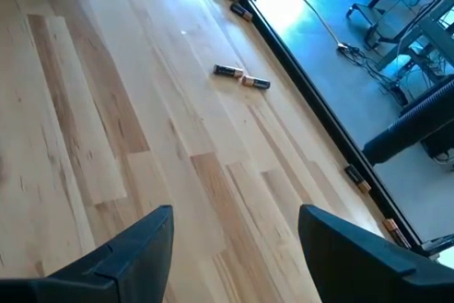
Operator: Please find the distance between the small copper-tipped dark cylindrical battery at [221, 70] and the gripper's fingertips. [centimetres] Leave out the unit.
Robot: 39.8
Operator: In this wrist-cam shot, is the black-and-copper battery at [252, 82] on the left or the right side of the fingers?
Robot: right
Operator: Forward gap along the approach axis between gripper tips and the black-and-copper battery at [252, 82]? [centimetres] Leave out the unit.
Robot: 40.7
